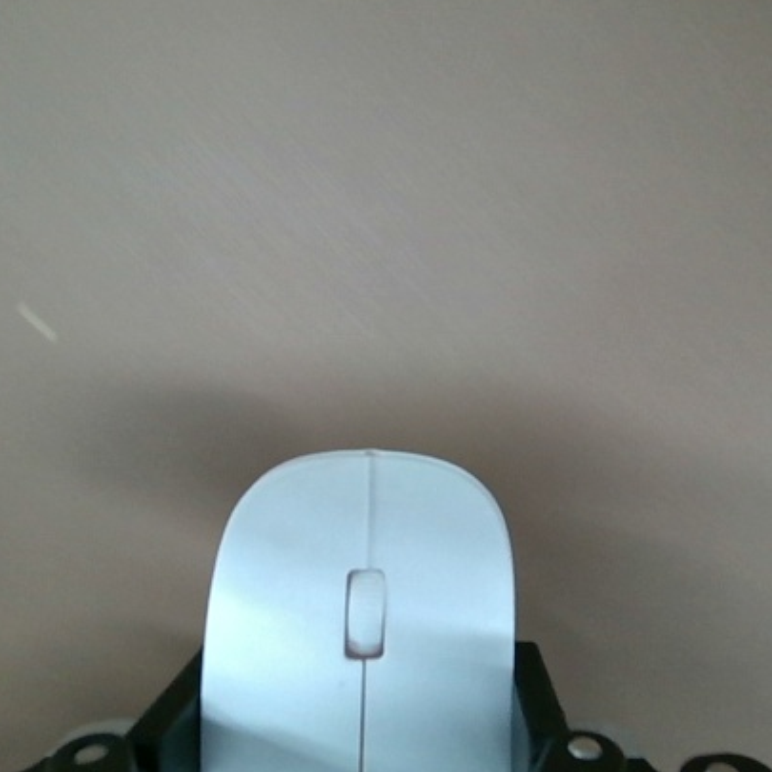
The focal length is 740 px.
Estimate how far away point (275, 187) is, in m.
0.189
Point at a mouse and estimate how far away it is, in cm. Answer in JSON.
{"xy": [361, 629], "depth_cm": 13.8}
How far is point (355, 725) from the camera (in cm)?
13.5
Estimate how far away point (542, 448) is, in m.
0.198
